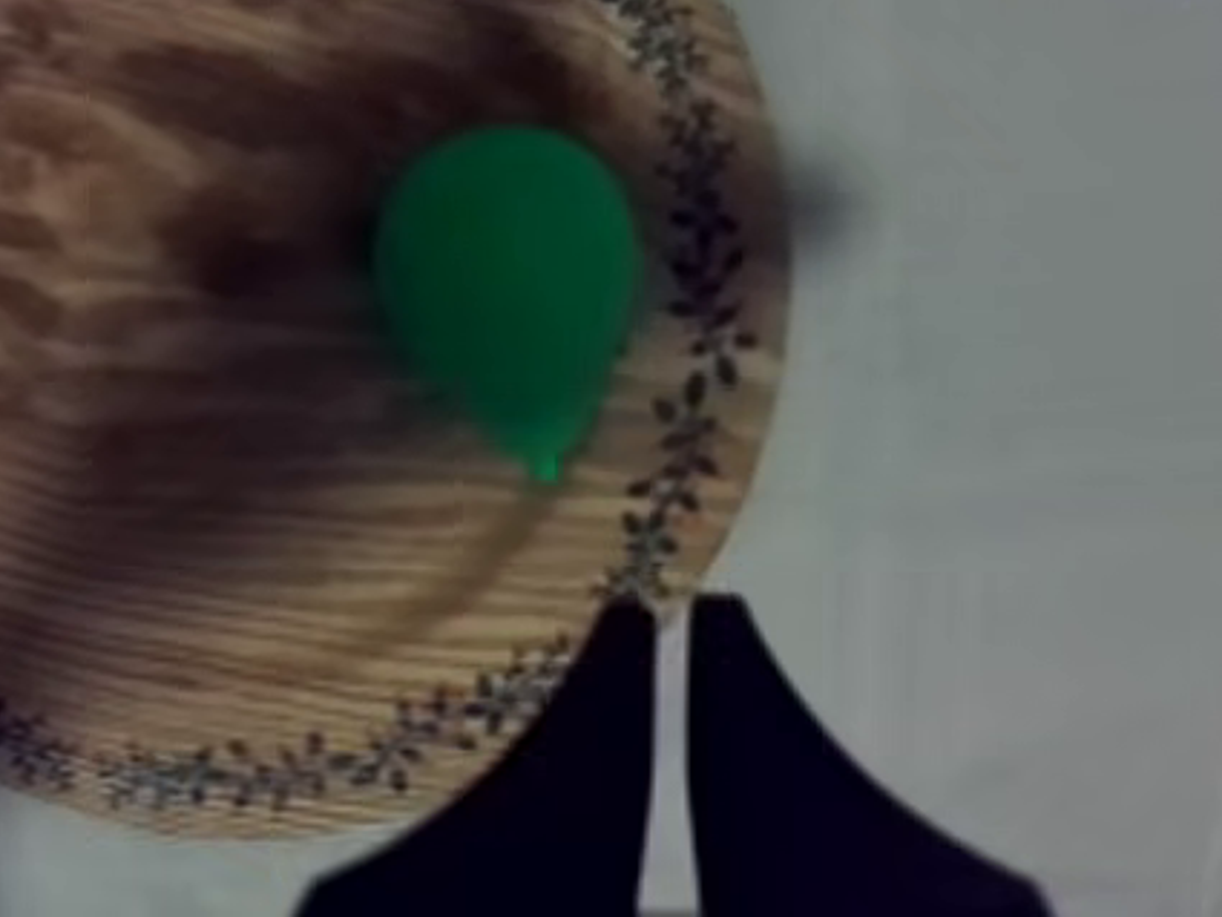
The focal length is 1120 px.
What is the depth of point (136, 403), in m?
0.26
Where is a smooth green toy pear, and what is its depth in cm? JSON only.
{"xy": [507, 231], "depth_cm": 23.6}
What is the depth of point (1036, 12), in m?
0.32
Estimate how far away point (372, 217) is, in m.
0.27
